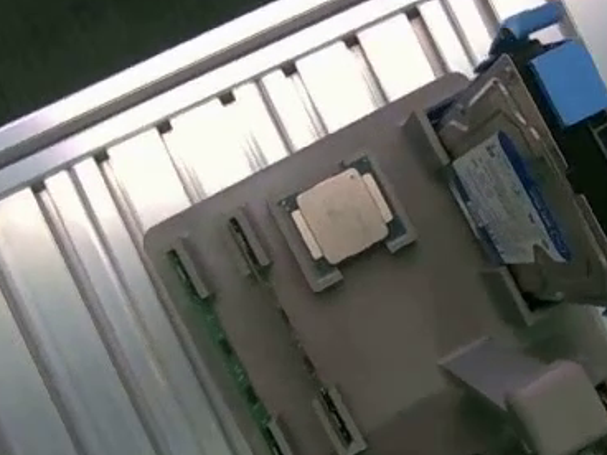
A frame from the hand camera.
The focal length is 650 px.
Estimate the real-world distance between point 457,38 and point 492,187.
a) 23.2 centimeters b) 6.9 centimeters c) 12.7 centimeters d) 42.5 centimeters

c)

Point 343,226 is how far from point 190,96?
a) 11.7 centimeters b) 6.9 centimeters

a)

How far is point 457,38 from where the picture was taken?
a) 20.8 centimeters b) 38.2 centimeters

b)

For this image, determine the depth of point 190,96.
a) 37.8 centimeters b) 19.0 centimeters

a)

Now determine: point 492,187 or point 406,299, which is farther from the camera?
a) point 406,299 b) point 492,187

a)

